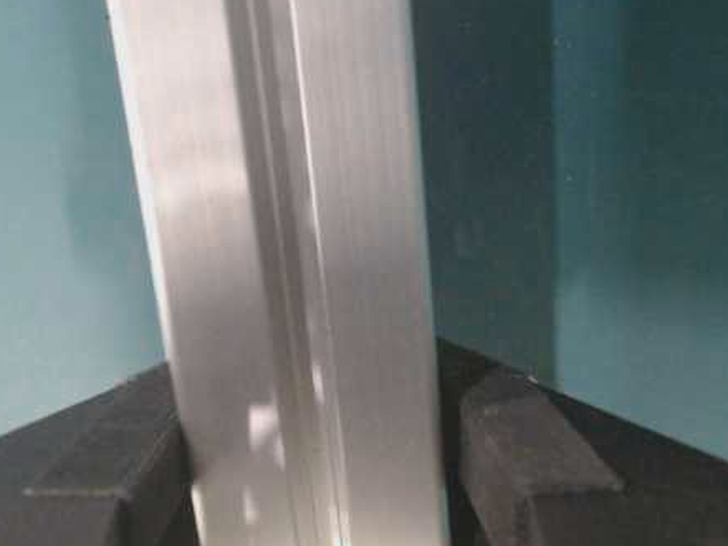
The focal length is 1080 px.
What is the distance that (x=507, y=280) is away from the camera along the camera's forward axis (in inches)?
6.68

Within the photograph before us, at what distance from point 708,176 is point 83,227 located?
3.76 inches

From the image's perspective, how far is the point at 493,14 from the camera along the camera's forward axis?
155 mm

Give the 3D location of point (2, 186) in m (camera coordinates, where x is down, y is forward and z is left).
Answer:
(-0.013, 0.163, 0.055)

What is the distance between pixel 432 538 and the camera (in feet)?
0.389

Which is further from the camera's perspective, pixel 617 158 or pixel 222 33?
pixel 617 158

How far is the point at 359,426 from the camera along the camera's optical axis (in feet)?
0.378

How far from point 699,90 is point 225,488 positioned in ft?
0.301

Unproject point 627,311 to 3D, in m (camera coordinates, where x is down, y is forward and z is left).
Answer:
(0.006, 0.172, -0.042)

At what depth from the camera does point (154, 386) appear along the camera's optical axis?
0.403ft

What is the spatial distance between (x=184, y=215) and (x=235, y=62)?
0.016 m

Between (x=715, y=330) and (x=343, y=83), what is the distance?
0.092 metres

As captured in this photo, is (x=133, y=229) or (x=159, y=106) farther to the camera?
(x=133, y=229)

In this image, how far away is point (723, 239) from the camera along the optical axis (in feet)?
0.550

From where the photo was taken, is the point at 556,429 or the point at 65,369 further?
the point at 65,369

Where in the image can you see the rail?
(285, 318)

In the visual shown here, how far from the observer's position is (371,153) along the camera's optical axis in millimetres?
108

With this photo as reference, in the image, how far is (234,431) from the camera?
114 mm
